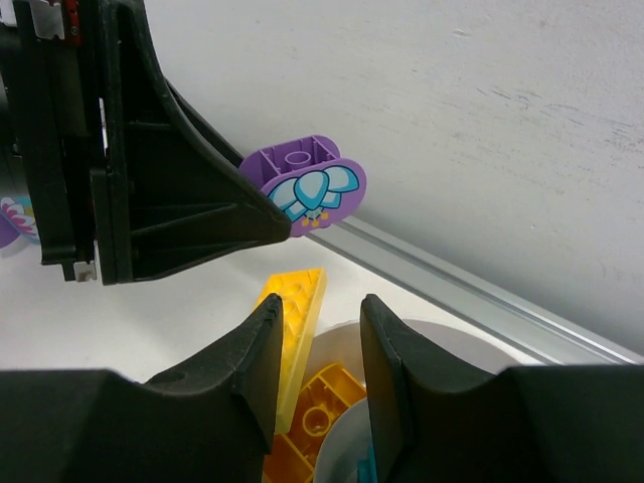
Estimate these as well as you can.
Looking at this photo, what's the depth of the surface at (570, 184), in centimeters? 25.7
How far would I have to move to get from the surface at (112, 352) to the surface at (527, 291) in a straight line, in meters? 0.329
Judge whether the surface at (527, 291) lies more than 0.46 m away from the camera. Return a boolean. false
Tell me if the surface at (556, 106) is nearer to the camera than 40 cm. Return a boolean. true
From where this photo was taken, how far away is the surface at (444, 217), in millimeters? 340
